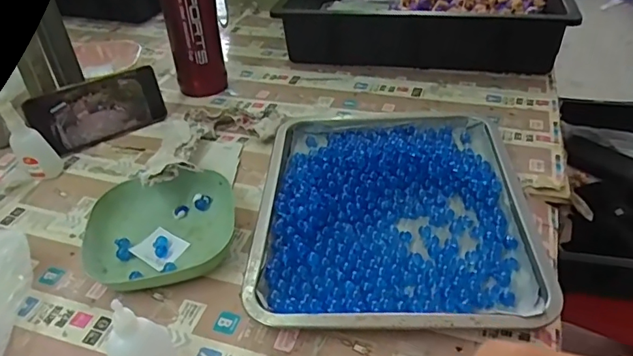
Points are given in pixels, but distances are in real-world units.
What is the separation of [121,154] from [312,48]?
34.4 cm

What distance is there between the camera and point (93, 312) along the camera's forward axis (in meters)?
0.449

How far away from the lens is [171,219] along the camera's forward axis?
0.527m

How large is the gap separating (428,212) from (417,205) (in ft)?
0.044

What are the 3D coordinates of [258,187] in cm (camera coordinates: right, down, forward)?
(-6.5, 1.1, 56.7)

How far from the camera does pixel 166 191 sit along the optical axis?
54.3 centimetres

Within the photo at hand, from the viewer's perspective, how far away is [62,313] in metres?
0.450

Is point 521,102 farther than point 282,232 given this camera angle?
Yes

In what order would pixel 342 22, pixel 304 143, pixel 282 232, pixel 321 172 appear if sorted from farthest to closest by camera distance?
pixel 342 22, pixel 304 143, pixel 321 172, pixel 282 232

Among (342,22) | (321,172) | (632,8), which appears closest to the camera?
(321,172)

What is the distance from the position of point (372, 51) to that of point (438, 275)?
0.446 m

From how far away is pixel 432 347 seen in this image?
39.7 centimetres

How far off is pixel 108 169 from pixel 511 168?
1.541ft

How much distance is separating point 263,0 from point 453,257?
0.855m

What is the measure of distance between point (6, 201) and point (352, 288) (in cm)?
42.1

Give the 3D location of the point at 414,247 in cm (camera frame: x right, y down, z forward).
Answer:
(9.2, 6.6, 47.1)

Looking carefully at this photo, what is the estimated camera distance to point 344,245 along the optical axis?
1.560 ft

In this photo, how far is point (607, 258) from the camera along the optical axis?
2.175ft

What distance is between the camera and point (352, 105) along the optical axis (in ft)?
2.304

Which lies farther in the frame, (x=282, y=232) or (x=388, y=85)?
(x=388, y=85)

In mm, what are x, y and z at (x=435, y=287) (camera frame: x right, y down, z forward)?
(103, 94, 431)

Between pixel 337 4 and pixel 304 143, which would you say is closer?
pixel 304 143

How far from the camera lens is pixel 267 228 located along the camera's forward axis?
0.487 m
